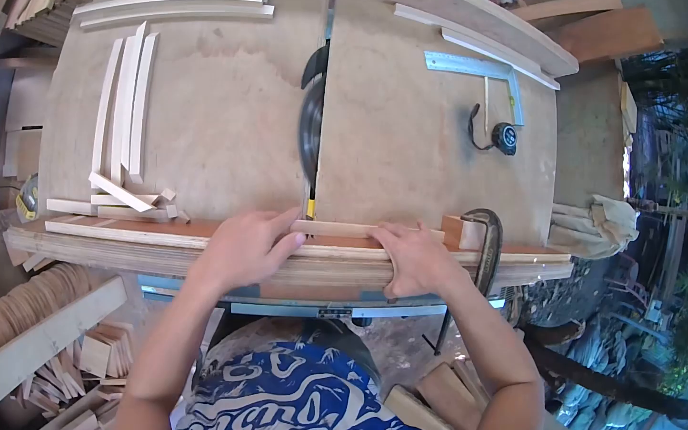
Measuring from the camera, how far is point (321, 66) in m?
0.481

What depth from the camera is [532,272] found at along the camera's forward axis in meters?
0.513

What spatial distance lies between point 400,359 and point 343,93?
5.818 feet

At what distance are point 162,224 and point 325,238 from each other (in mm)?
277

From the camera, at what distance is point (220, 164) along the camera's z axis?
44.9 cm

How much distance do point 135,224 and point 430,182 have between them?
53.4 cm

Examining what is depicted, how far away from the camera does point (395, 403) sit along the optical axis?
1604 millimetres

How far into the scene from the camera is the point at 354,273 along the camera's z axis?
41.4 centimetres

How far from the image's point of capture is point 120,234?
33.5 centimetres

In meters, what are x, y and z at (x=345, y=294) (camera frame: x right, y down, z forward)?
(0.003, 0.130, 0.467)

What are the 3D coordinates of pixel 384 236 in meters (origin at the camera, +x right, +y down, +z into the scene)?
(0.061, 0.032, 0.440)

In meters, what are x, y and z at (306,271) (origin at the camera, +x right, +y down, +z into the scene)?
(-0.052, 0.078, 0.397)

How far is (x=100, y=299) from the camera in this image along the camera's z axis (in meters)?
0.947

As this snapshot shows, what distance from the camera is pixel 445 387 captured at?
1642mm

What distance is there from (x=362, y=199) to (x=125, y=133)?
1.422 ft

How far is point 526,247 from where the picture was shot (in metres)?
0.638

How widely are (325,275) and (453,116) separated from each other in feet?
1.322

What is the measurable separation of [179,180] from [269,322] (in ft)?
1.183
